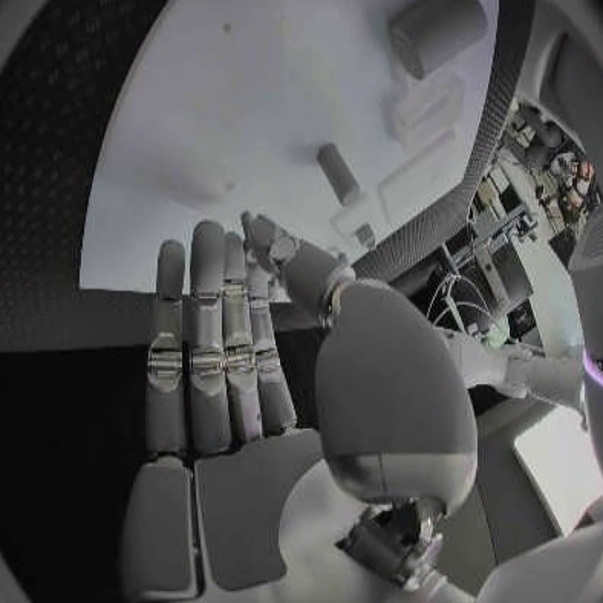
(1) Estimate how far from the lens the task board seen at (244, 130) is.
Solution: 10.5 cm.
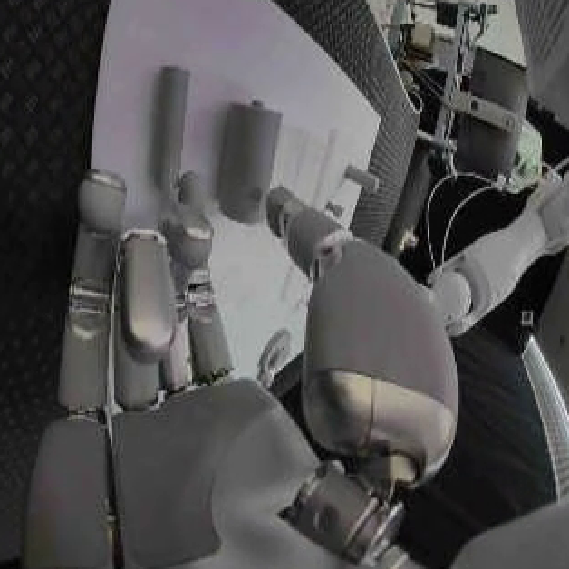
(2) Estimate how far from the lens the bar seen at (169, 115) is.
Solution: 10.0 cm.
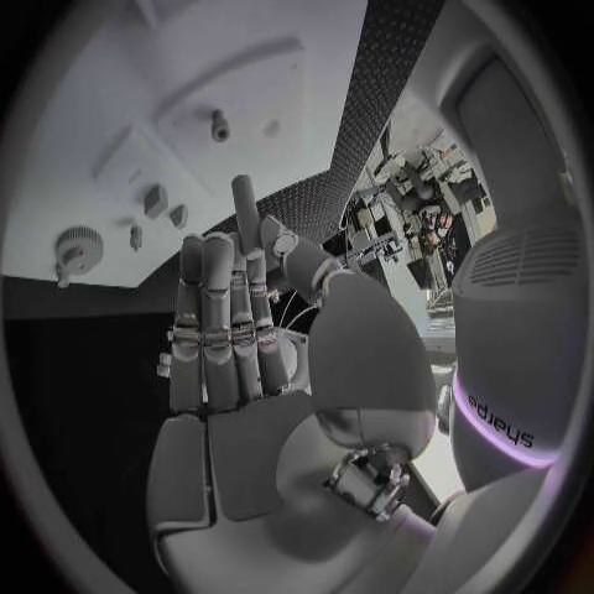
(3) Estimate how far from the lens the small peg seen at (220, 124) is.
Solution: 8.5 cm.
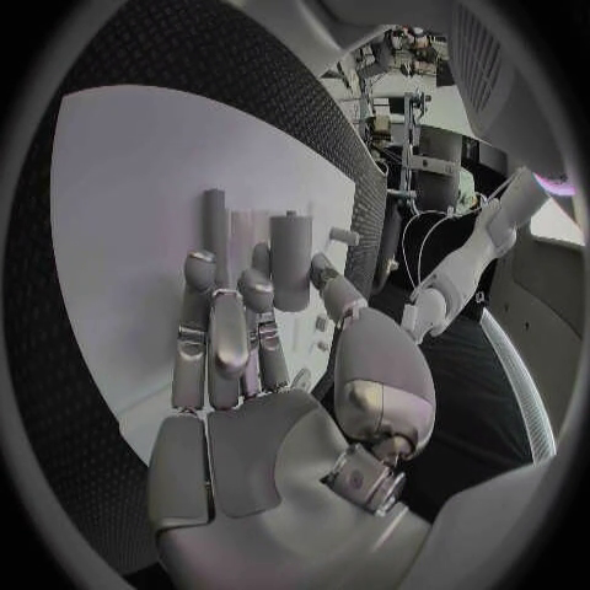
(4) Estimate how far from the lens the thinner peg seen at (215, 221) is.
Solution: 9.9 cm.
